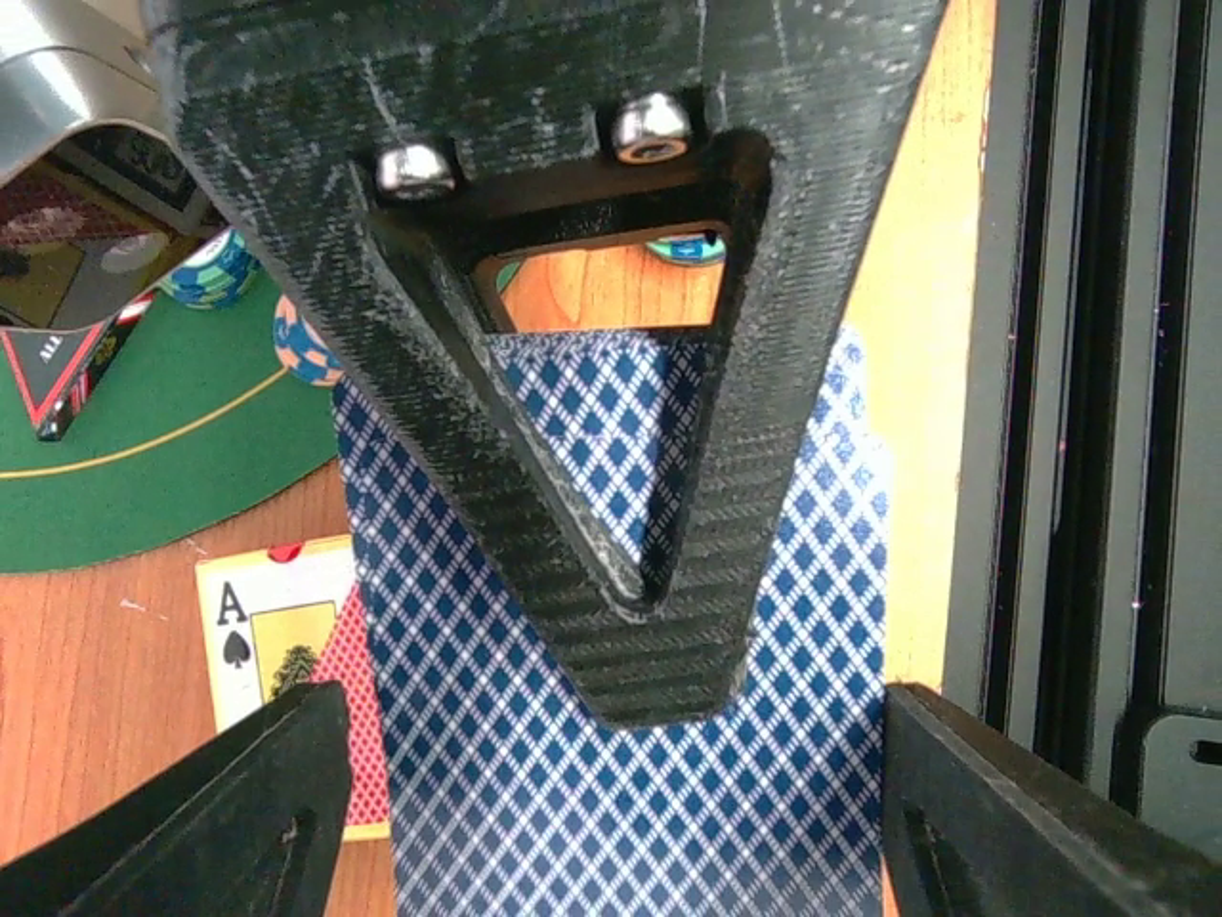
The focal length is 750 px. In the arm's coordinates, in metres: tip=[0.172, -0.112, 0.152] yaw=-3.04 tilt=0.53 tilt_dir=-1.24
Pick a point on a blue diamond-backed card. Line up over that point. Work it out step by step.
Blue diamond-backed card: pixel (554, 803)
Where the gripper would land: (669, 605)
Gap right in the image ≈ 0.000 m
Gap up in the image ≈ 0.003 m
Image right, in the arm's axes = (cos(yaw), sin(yaw)) = (cos(-3.04), sin(-3.04)) = (-0.995, -0.101)
Image up, in the arm's axes = (-sin(yaw), cos(yaw)) = (0.101, -0.995)
Move = gap right × image right + gap up × image up = 0.000 × (-0.995, -0.101) + 0.003 × (0.101, -0.995) = (0.000, -0.003) m
New position = tip + move = (0.172, -0.112) + (0.000, -0.003) = (0.172, -0.115) m
Length of the move = √(0.000² + (-0.003)²) = 0.003 m
Lined up before moving (within 0.02 m)? 0.003 < 0.02, so yes
